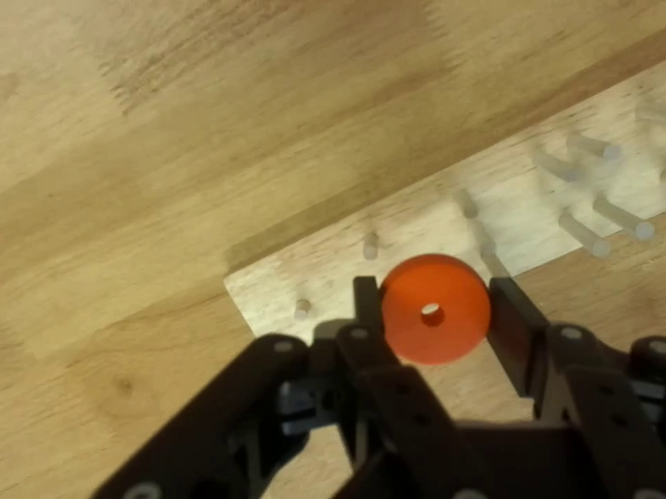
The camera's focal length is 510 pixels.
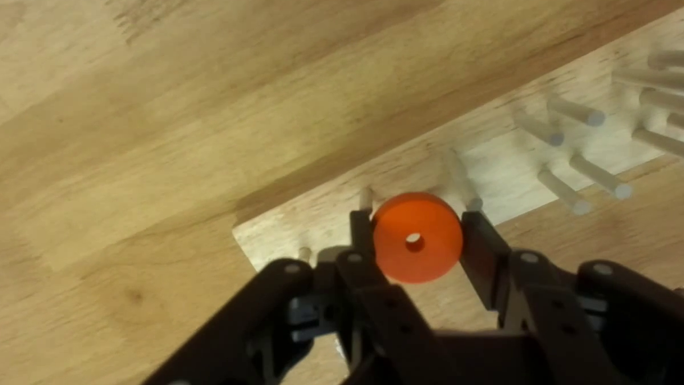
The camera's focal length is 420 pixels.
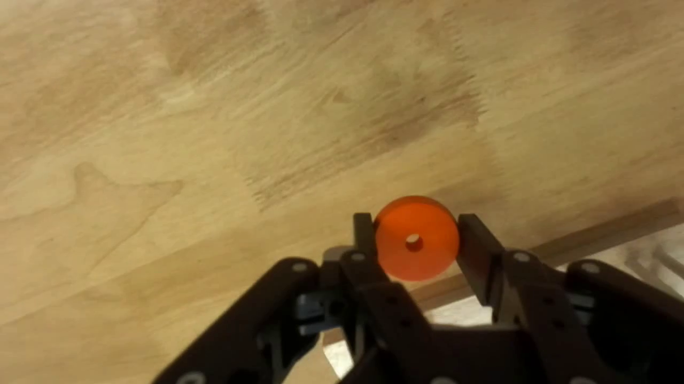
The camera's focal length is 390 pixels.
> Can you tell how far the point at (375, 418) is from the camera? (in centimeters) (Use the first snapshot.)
9.1 centimeters.
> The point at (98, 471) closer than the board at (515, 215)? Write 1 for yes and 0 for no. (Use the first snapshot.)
0
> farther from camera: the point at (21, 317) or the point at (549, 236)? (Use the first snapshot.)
The point at (21, 317).
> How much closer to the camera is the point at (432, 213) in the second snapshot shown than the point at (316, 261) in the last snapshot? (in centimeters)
7.9 centimeters.
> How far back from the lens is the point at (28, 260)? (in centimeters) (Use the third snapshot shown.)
25.3 centimeters.
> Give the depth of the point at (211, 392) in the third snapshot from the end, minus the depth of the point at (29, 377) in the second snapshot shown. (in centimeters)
-15.9 centimeters.
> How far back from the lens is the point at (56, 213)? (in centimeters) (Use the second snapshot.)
21.9 centimeters.
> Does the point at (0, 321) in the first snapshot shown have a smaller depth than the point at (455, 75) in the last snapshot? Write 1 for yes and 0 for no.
0
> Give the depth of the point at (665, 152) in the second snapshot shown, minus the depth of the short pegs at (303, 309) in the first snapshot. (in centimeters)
-5.6 centimeters.
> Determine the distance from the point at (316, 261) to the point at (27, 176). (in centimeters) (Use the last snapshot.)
17.9 centimeters.
